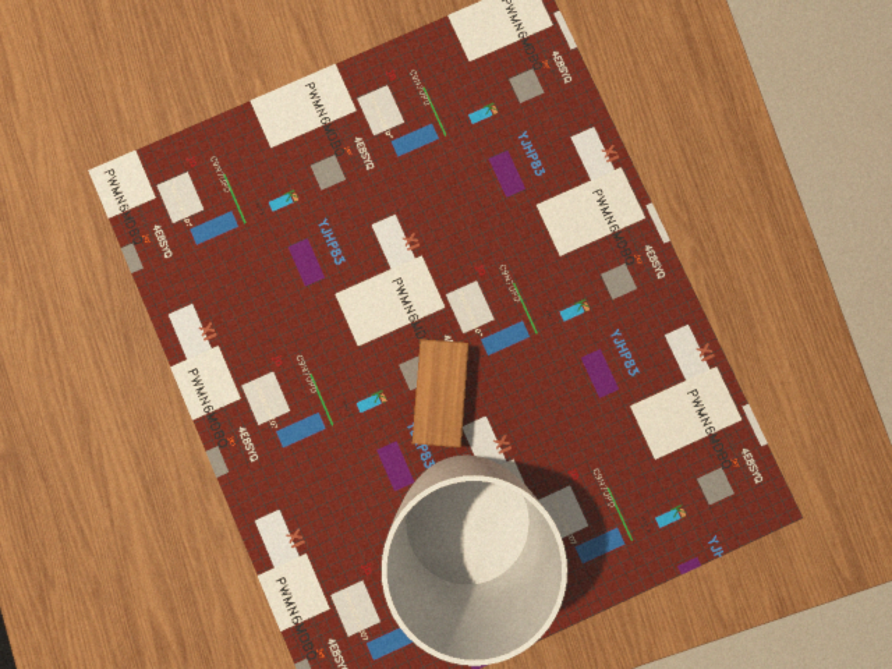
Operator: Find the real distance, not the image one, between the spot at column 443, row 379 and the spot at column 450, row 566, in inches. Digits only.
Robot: 5.4
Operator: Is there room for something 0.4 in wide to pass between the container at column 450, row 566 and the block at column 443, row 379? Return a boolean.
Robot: False
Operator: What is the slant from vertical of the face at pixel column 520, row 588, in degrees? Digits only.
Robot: 2
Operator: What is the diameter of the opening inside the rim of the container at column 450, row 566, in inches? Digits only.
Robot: 3.8
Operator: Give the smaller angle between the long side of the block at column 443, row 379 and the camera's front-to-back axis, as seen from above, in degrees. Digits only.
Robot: 4
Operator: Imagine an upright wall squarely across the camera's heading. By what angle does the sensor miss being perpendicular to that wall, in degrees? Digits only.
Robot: 4
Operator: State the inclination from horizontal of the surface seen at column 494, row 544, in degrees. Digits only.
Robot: 0
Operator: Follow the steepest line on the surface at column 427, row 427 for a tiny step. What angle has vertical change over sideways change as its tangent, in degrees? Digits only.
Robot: 0
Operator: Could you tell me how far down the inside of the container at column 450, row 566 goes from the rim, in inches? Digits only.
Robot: 4.3
